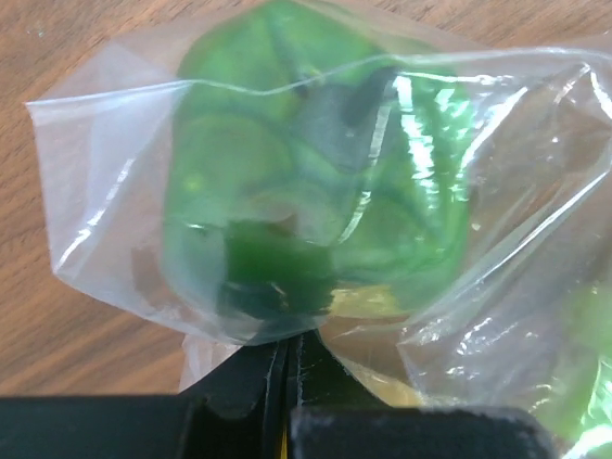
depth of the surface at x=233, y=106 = 0.145 meters
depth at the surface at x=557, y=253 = 0.165 meters
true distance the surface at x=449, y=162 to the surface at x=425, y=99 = 0.024 meters
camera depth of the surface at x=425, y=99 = 0.145 meters
